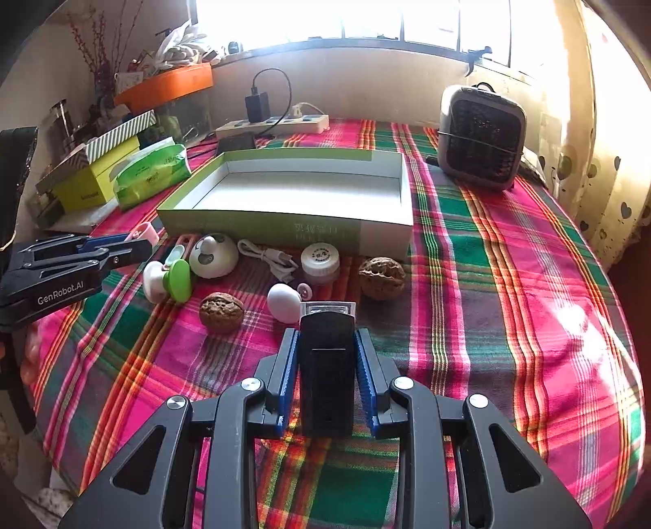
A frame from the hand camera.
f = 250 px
Measured across, the white cap comes to 2.6 cm.
The distance between the lens and the white cap is 17.2 cm.
The plaid tablecloth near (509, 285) lies at roughly 16.8 cm from the camera.
